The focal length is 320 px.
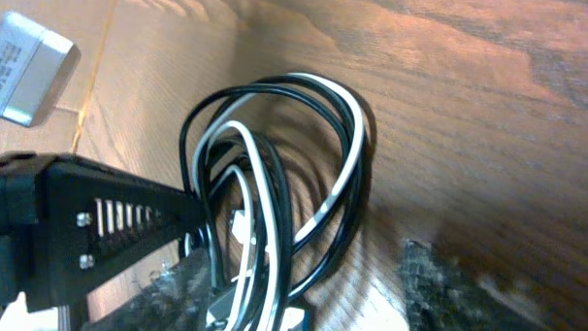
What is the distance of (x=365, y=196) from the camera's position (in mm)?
119

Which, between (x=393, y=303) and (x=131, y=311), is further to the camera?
(x=393, y=303)

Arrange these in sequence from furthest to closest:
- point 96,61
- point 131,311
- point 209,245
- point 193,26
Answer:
point 96,61 > point 193,26 > point 209,245 > point 131,311

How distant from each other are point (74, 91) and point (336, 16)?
69.2 cm

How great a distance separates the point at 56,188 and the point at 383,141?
0.132 meters

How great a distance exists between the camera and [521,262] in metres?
0.080

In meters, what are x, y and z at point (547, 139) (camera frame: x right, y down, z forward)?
(0.066, -0.007, 0.080)

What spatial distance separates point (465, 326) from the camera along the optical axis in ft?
0.188

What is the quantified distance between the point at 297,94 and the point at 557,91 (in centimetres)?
9.5

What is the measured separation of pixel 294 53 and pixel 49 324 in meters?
0.445

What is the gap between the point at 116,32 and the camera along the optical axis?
552 mm

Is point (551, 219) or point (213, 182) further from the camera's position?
point (213, 182)

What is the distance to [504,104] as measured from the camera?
3.49 inches

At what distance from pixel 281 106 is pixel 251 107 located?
28 mm

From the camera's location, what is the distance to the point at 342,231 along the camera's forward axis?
0.119 m

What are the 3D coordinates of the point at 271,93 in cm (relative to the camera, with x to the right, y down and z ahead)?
(-1.3, -4.0, 17.4)

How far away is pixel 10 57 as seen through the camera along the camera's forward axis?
5.02 inches

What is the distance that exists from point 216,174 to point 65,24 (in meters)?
0.624

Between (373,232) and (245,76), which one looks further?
(245,76)

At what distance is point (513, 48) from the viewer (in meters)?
0.089

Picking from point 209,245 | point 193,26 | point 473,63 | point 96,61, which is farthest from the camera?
point 96,61

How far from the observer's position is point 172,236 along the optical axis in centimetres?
17.1

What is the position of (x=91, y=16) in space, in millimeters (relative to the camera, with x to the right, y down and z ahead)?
(-396, -293, 615)
